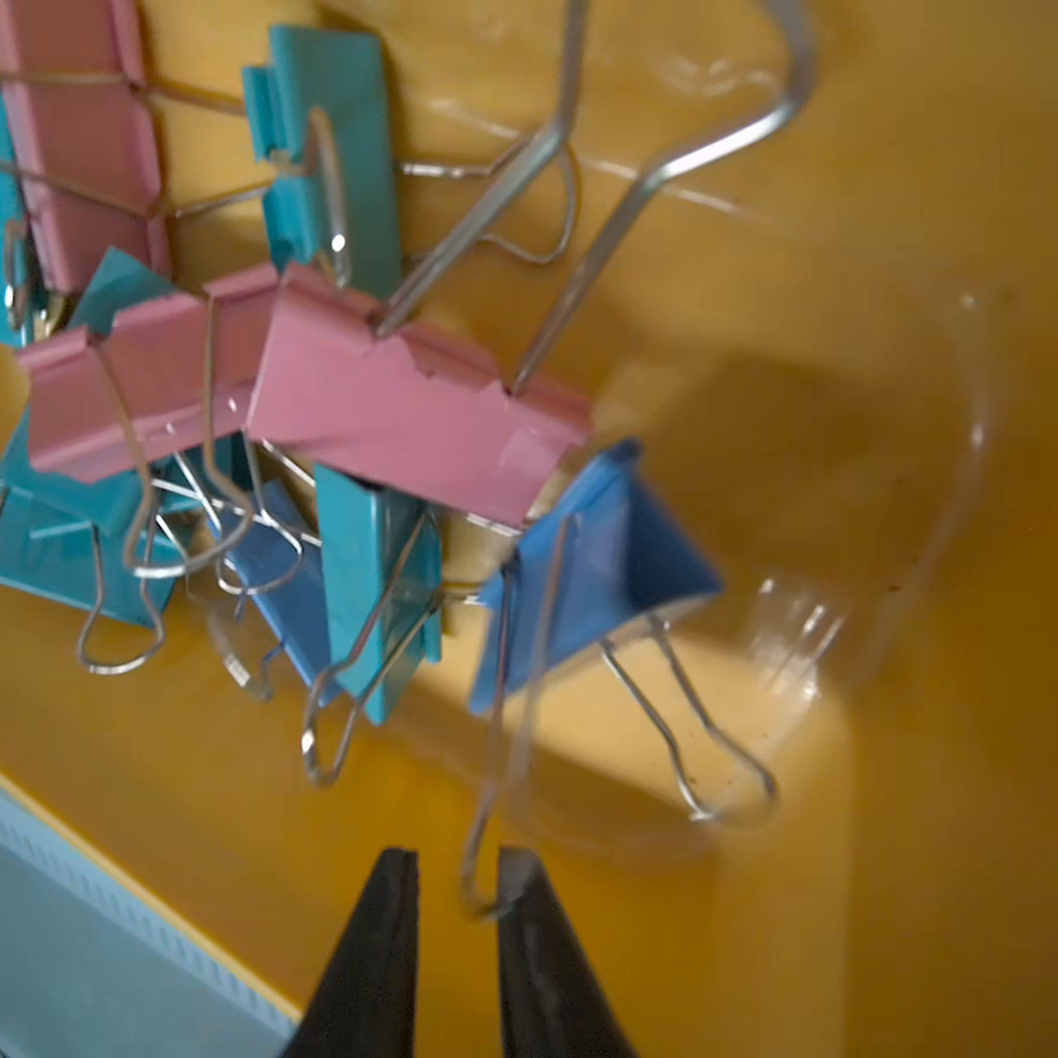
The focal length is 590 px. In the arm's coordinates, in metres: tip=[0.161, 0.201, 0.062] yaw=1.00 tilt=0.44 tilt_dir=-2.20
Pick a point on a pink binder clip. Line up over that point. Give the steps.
Pink binder clip: pixel (152, 346)
Spot straight below the gripper: (554, 672)
Error right in the picture ≈ -0.074 m
Error up in the picture ≈ 0.068 m
Picture right, in the arm's axes = (cos(yaw), sin(yaw)) = (cos(1.00), sin(1.00)) = (0.540, 0.841)
Picture up, in the arm's axes = (-sin(yaw), cos(yaw)) = (-0.841, 0.540)
Move = error right × picture right + error up × picture up = -0.074 × (0.540, 0.841) + 0.068 × (-0.841, 0.540) = (-0.097, -0.026) m
Target = tip + move = (0.161, 0.201) + (-0.097, -0.026) = (0.064, 0.175) m
Length of the move = √((-0.097)² + (-0.026)²) = 0.100 m
Lined up to begin with (within 0.02 m)? 0.100 ≥ 0.02, so no
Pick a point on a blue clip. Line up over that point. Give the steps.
Blue clip: pixel (329, 68)
Spot straight below the gripper: (554, 672)
Error right in the picture ≈ -0.041 m
Error up in the picture ≈ 0.108 m
Picture right, in the arm's axes = (cos(yaw), sin(yaw)) = (cos(1.00), sin(1.00)) = (0.540, 0.841)
Picture up, in the arm's axes = (-sin(yaw), cos(yaw)) = (-0.841, 0.540)
Move = error right × picture right + error up × picture up = -0.041 × (0.540, 0.841) + 0.108 × (-0.841, 0.540) = (-0.113, 0.024) m
Target = tip + move = (0.161, 0.201) + (-0.113, 0.024) = (0.048, 0.225) m
Length of the move = √((-0.113)² + 0.024²) = 0.116 m
Lined up to begin with (within 0.02 m)? 0.116 ≥ 0.02, so no
